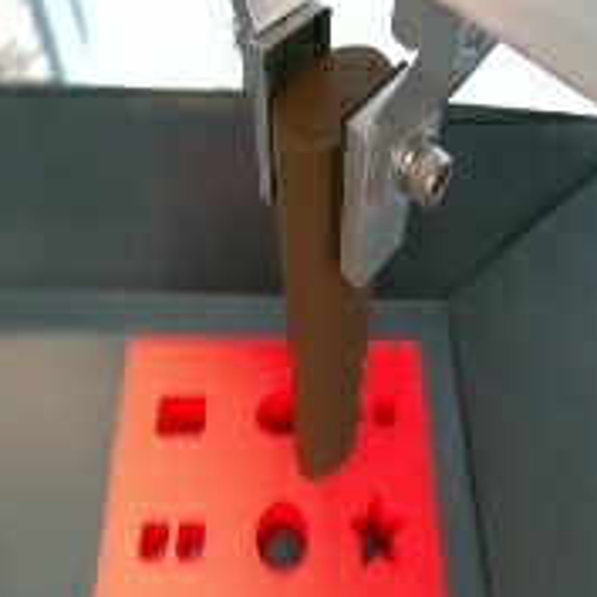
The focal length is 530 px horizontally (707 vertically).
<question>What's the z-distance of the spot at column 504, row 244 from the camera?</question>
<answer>46.9 centimeters</answer>
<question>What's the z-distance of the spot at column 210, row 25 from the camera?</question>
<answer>45.9 centimeters</answer>
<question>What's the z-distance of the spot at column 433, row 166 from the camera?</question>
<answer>11.7 centimeters</answer>
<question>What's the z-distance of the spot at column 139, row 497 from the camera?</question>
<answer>36.4 centimeters</answer>
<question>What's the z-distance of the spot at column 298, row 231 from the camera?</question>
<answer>14.7 centimeters</answer>
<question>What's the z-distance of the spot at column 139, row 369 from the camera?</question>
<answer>40.5 centimeters</answer>
